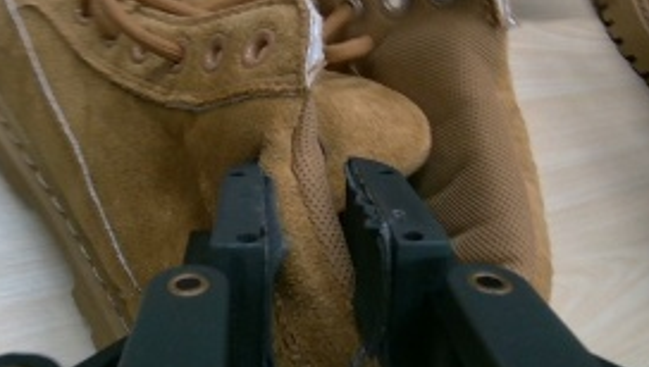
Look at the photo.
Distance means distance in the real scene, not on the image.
As the crow flies, point 330,253 to point 254,225 is 20 millimetres.
Along the camera's viewing axis, point 559,141 is 393 millimetres out.
Point 440,163 is at a depth of 124 millimetres.
As far as I can tell, point 521,34 is 427 millimetres from the camera.
